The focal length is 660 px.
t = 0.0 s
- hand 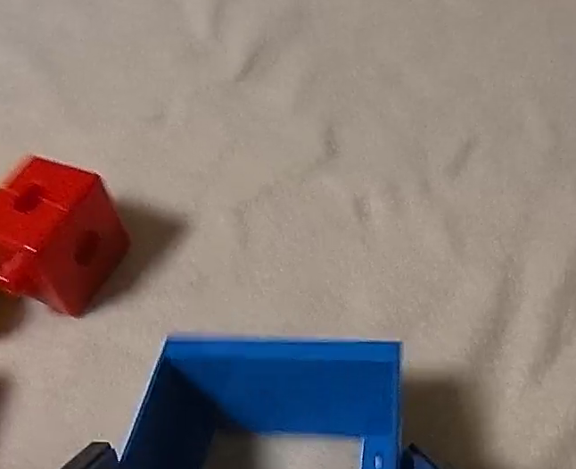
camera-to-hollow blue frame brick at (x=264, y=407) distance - 18.1 cm.
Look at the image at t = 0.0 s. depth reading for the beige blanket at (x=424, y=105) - 28.3 cm.
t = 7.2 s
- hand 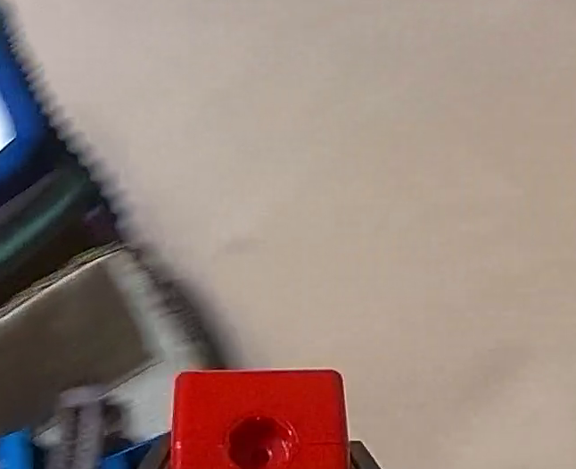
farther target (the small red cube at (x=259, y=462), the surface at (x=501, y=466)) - The surface at (x=501, y=466).
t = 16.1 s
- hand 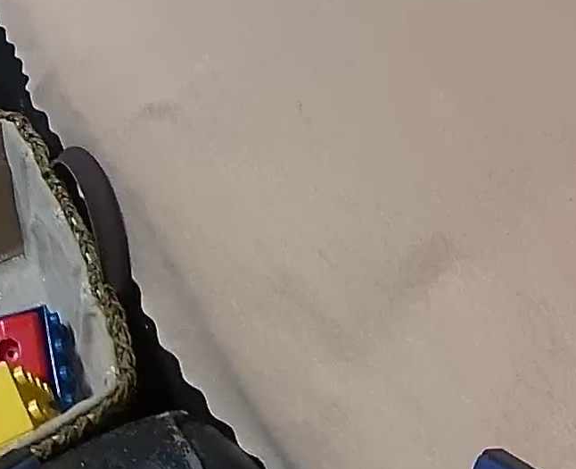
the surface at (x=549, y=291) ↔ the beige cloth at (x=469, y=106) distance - 8.6 cm.
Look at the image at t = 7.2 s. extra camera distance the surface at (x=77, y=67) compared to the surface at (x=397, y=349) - 21.3 cm.
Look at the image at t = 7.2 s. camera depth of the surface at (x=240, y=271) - 32.6 cm.
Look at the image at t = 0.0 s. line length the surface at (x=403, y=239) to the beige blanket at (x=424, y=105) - 7.6 cm.
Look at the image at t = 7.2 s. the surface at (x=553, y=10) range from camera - 33.3 cm.
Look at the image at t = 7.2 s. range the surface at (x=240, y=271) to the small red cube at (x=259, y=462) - 20.9 cm.
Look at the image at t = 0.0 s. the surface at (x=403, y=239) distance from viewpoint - 23.6 cm.
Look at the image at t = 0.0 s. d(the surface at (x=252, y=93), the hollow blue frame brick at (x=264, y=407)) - 16.1 cm.
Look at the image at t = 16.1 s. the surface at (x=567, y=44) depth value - 28.4 cm.
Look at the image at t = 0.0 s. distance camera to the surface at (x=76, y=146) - 29.1 cm.
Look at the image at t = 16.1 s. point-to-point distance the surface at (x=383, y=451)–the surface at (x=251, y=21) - 19.7 cm.
